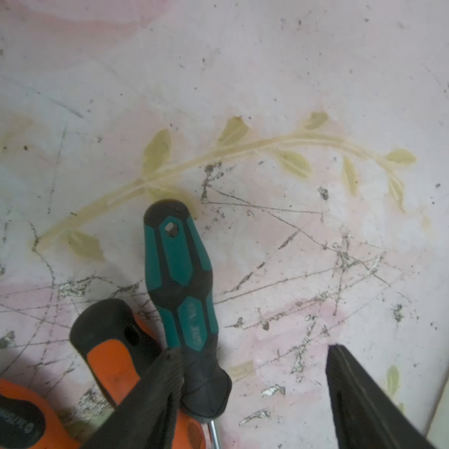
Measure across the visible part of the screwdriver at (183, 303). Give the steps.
Actual span: about 11.2 cm
Opposite edges: (165, 200), (204, 423)
Span in pixels = sqrt((204 - 165)^2 + (423 - 200)^2) = 226 px
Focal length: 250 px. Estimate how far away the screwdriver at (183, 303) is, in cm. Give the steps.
Depth = focal length * actual span / span in pixels = 250 * 11.2 / 226 = 12.4 cm
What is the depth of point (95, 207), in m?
0.134
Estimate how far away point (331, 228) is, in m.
0.177
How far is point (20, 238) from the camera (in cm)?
12.5
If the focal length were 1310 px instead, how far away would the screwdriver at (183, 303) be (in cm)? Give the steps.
Depth = focal length * actual span / span in pixels = 1310 * 11.2 / 226 = 64.9 cm
